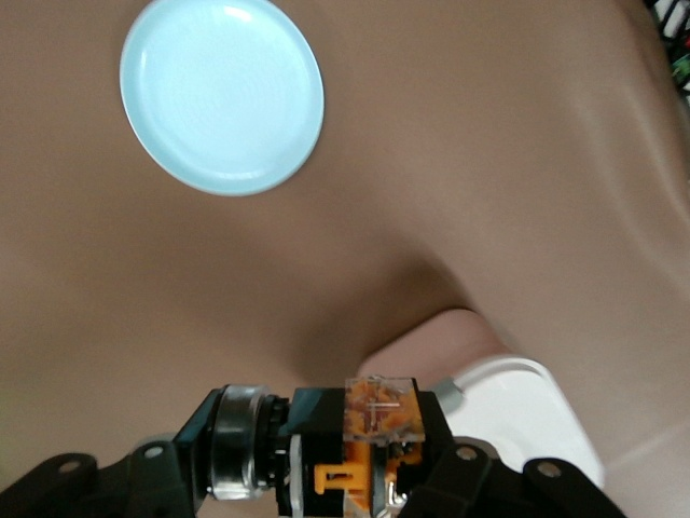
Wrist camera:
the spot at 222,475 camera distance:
121 mm.
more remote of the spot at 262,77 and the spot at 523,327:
The spot at 523,327.
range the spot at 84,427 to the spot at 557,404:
615 mm.
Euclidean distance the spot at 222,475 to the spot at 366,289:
420 mm.
